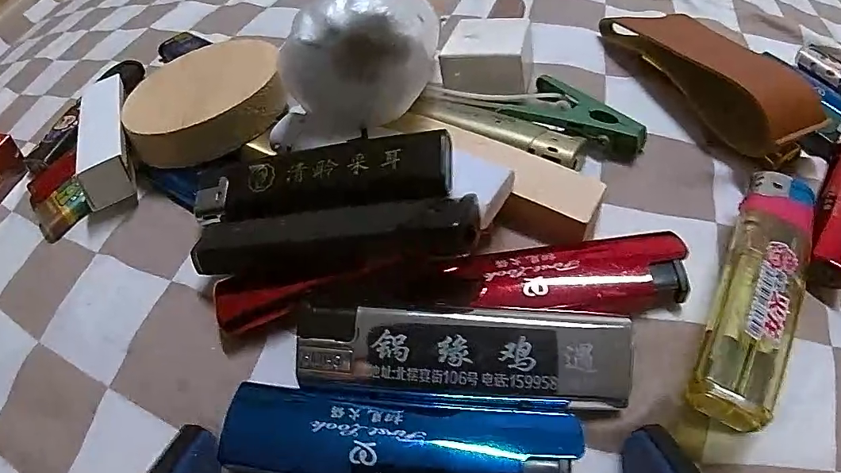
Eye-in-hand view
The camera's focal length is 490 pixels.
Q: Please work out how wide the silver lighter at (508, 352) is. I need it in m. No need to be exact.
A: Approx. 0.02 m
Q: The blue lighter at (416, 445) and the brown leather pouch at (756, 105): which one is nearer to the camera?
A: The blue lighter
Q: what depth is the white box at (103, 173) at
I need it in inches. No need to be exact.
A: Approx. 5 in
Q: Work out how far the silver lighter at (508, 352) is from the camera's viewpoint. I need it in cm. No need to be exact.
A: Approx. 10 cm
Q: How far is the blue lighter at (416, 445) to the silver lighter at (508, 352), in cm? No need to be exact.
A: Approx. 3 cm
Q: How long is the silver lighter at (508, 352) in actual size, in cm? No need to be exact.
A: Approx. 8 cm
